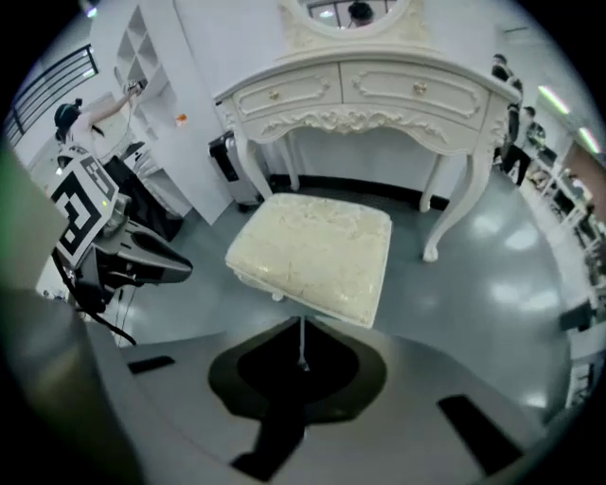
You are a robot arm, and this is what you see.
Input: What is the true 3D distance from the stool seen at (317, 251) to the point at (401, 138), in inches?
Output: Approximately 32.3 inches.
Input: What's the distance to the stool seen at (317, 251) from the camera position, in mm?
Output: I'd estimate 268 millimeters.
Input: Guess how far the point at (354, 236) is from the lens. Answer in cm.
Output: It's roughly 27.1 centimeters from the lens.
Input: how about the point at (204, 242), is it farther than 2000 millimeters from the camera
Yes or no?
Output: No
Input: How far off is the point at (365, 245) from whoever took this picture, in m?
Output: The depth is 0.257 meters.
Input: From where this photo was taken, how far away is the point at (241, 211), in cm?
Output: Roughly 105.9 centimeters from the viewpoint.
